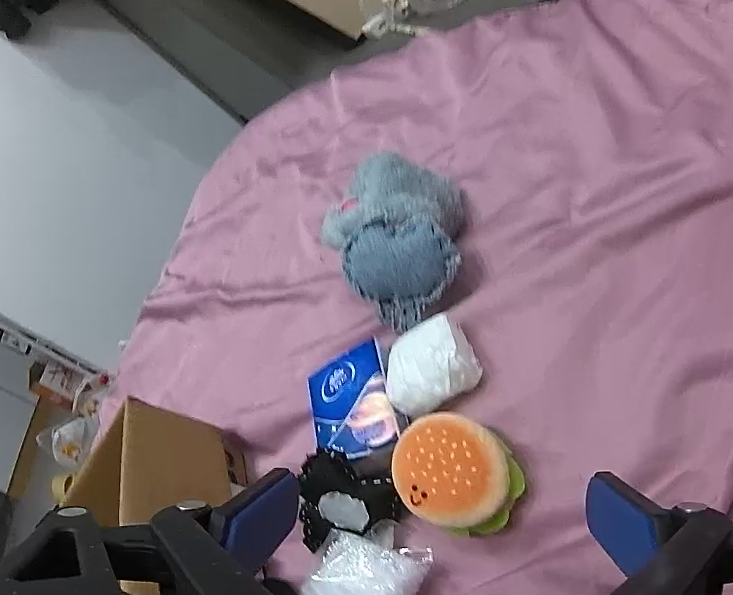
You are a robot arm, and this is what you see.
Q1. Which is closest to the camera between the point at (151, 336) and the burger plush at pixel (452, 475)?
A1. The burger plush at pixel (452, 475)

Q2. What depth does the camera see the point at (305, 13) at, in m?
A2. Approx. 0.750 metres

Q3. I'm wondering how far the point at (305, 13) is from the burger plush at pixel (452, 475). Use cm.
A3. Approx. 74.4 centimetres

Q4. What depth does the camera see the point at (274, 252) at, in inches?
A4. Approx. 20.4 inches

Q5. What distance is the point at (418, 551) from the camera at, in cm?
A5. Approx. 23.8 centimetres

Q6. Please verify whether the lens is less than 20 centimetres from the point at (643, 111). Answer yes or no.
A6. No

